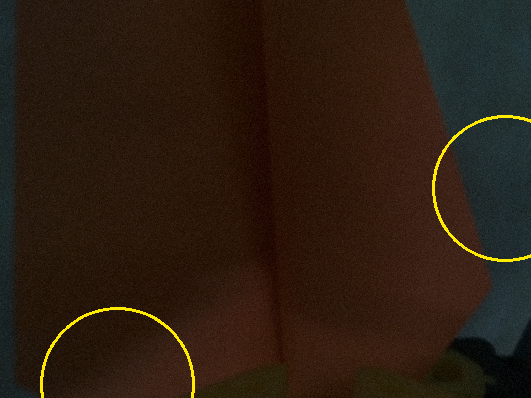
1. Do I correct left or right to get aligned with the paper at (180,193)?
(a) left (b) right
(a) left
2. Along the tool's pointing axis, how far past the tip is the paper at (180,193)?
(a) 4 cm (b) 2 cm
(b) 2 cm
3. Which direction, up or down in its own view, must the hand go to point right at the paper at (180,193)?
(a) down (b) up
(b) up
